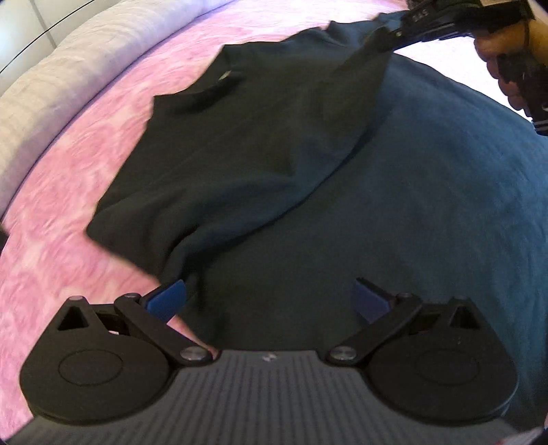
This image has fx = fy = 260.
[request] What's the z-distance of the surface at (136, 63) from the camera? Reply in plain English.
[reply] In this image, the depth of the surface at (136, 63) is roughly 18.3 in.
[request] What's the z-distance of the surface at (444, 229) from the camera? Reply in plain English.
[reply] In this image, the depth of the surface at (444, 229) is roughly 7.7 in.
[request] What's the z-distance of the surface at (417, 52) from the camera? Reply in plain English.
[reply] In this image, the depth of the surface at (417, 52) is roughly 14.1 in.
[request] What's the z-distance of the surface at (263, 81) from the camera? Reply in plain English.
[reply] In this image, the depth of the surface at (263, 81) is roughly 12.9 in.
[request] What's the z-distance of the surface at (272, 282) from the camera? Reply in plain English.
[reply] In this image, the depth of the surface at (272, 282) is roughly 7.7 in.
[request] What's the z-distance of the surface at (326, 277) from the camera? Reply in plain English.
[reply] In this image, the depth of the surface at (326, 277) is roughly 7.6 in.
